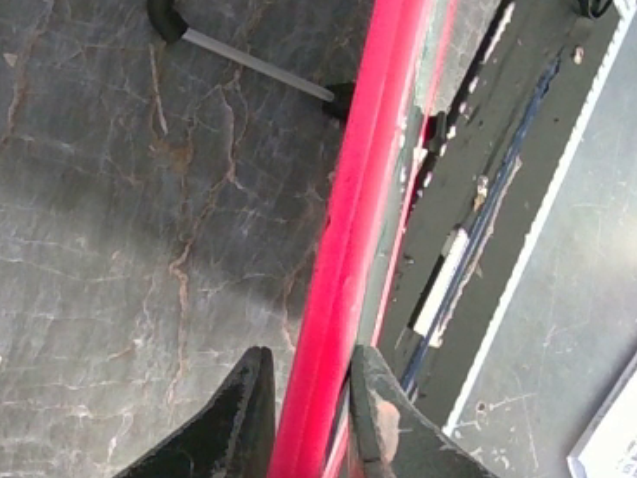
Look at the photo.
The camera sees the spot at (601, 295) at a depth of 0.604 meters.
The spot at (528, 186) sits deeper in the scene than the spot at (215, 399), by 0.387 meters.
Looking through the camera, the spot at (61, 250) is about 0.280 meters away.
Measured from the camera, the spot at (180, 96) is 0.307 meters away.
The spot at (96, 203) appears at a camera distance of 0.287 meters.
